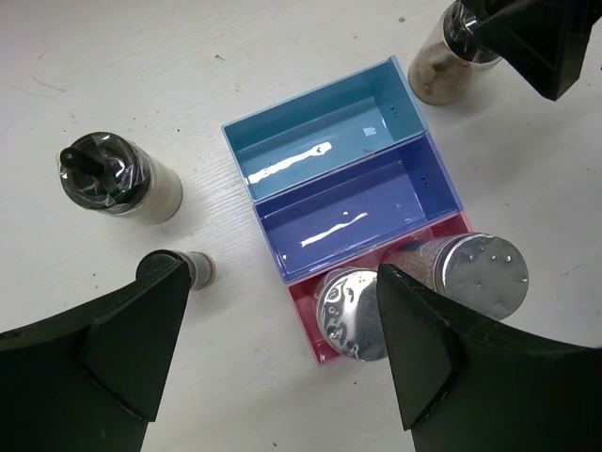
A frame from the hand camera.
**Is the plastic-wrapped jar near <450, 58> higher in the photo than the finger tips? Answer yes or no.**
Yes

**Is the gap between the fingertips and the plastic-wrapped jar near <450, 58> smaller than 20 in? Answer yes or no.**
Yes

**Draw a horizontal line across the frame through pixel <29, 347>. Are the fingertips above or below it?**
Above

